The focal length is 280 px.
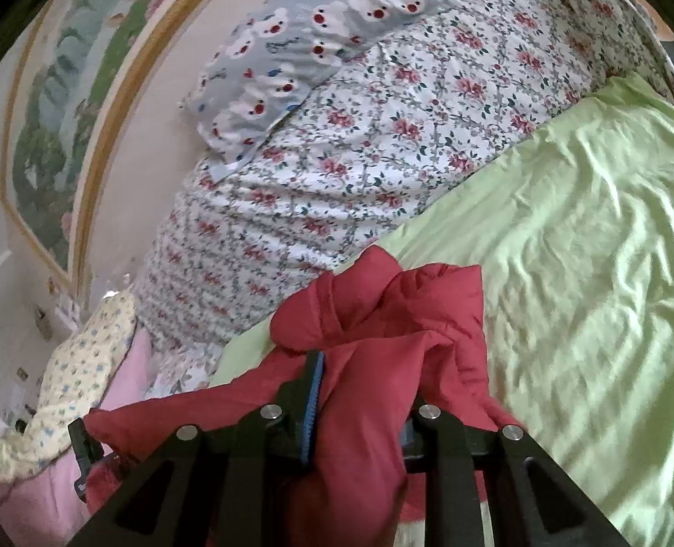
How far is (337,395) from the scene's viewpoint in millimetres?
89

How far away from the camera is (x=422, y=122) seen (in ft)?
1.383

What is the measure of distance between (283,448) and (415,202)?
1.582 ft

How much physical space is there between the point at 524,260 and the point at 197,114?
0.656 m

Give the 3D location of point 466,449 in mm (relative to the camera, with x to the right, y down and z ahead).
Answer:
(35, 47, 59)

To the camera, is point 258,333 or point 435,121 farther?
point 258,333

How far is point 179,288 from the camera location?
66.0 cm

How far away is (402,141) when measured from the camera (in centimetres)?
44.2

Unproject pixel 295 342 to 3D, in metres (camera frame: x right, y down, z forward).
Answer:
(-0.075, 0.122, 0.484)

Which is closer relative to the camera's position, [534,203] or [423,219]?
[534,203]

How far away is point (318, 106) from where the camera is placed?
453 millimetres

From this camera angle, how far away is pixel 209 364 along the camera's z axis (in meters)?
0.754

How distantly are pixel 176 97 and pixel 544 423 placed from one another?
0.973 metres

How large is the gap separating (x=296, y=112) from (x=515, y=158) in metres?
0.407

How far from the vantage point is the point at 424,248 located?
0.436m

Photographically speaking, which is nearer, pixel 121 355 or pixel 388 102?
pixel 388 102

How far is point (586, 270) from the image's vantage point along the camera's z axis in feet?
0.674
